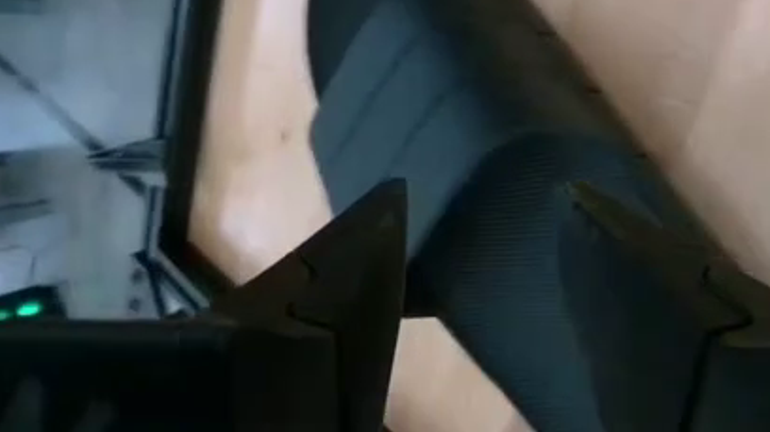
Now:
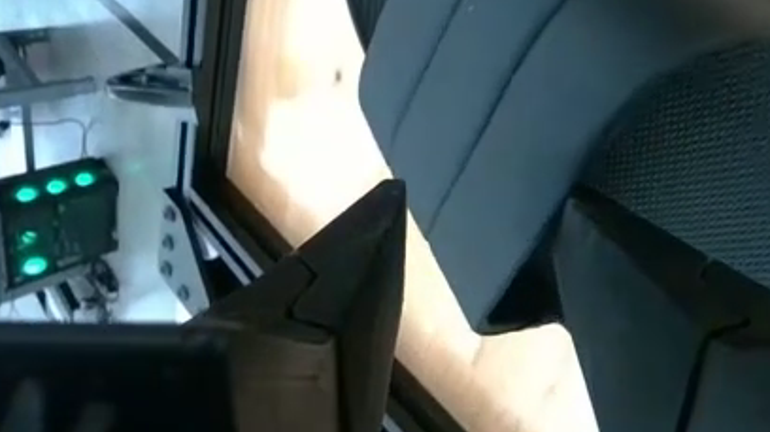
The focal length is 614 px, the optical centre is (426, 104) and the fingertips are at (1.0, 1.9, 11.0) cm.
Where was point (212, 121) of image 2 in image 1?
[178, 185]
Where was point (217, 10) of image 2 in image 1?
[187, 90]
